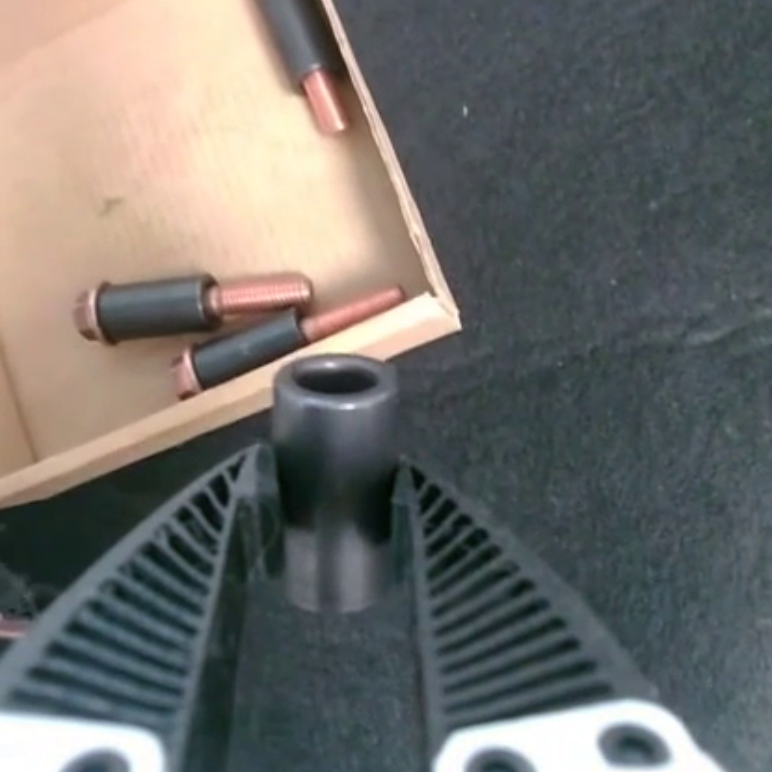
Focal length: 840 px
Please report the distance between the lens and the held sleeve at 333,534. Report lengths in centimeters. I'd say 12.7 centimeters.
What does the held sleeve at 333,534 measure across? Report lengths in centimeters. Around 1.7 centimeters across.
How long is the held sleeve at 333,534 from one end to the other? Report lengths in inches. 1.6 inches end to end.
